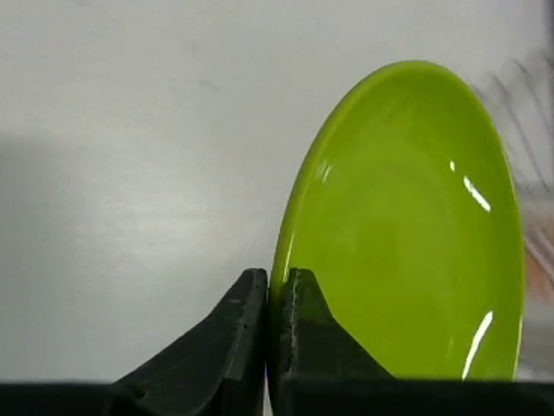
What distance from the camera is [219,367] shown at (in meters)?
0.085

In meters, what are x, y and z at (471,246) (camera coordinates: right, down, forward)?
(0.074, 0.015, 0.220)

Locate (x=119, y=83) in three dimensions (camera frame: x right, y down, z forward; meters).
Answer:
(-0.102, -0.081, 0.388)

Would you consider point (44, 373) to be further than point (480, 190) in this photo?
Yes

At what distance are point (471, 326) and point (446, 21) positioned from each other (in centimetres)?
47.2

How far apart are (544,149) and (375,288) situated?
2.089 feet

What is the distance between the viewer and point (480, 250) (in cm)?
22.3

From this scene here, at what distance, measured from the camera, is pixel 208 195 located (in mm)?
425

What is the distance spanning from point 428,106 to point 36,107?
25.3 centimetres

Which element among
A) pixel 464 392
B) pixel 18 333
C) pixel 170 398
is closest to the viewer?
pixel 464 392

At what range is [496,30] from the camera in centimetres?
67.2

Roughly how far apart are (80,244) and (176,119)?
109 mm

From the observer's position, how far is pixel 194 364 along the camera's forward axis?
0.281 ft

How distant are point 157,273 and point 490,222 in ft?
0.792

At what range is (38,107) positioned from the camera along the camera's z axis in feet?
1.165

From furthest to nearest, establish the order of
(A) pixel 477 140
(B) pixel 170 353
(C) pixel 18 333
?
(C) pixel 18 333
(A) pixel 477 140
(B) pixel 170 353

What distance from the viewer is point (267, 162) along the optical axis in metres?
0.459

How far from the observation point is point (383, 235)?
186 mm

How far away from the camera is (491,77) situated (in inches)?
26.01

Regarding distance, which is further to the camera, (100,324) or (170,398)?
(100,324)

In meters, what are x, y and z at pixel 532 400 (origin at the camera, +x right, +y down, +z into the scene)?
(0.015, 0.011, 0.033)

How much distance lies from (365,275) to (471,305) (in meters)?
0.065
